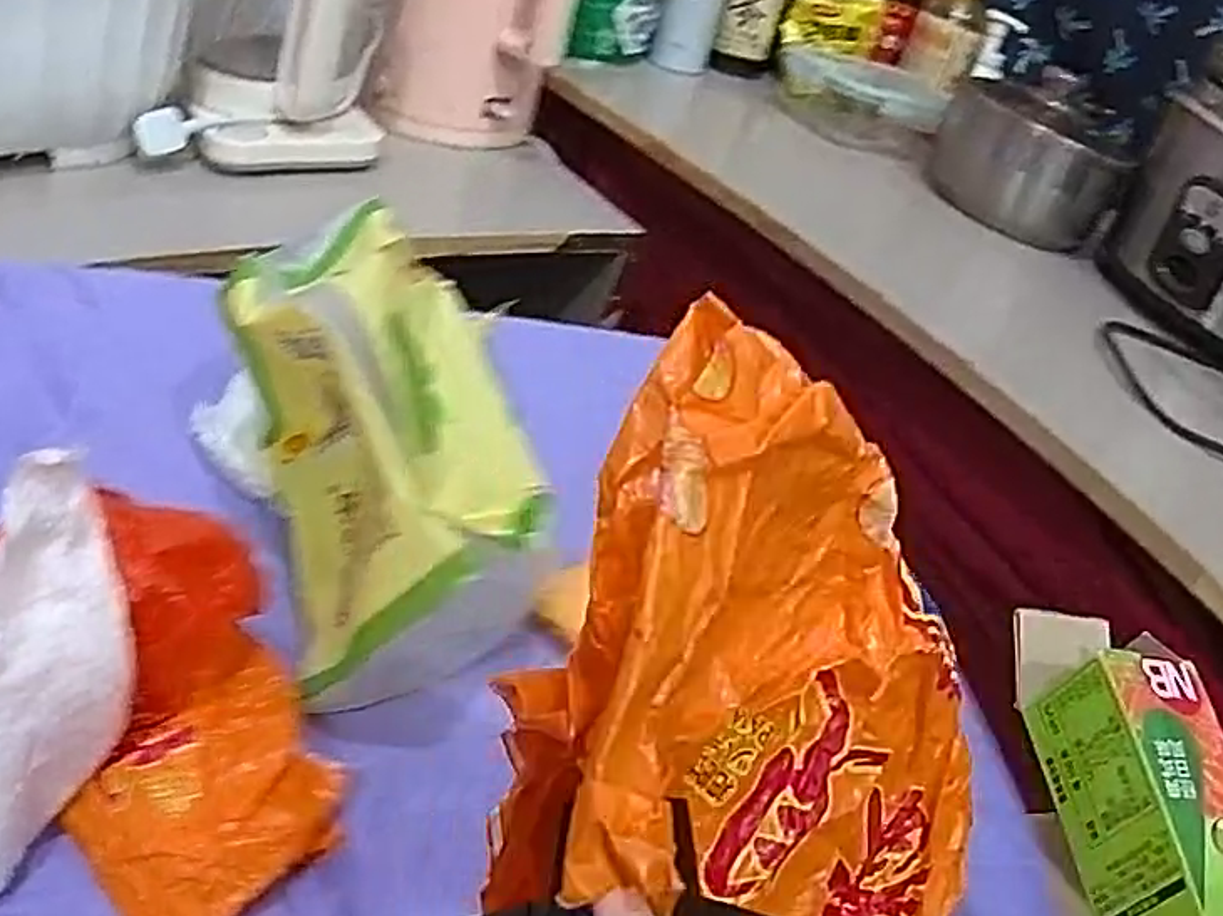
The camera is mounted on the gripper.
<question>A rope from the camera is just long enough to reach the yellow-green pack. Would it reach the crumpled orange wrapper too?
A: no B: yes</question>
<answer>B</answer>
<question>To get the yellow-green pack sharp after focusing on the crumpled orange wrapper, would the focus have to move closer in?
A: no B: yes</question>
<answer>A</answer>
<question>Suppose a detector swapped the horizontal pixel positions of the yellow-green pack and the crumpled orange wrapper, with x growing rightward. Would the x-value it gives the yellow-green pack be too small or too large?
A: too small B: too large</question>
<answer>B</answer>
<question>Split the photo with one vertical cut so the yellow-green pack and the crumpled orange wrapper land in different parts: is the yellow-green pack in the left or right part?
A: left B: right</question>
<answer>A</answer>
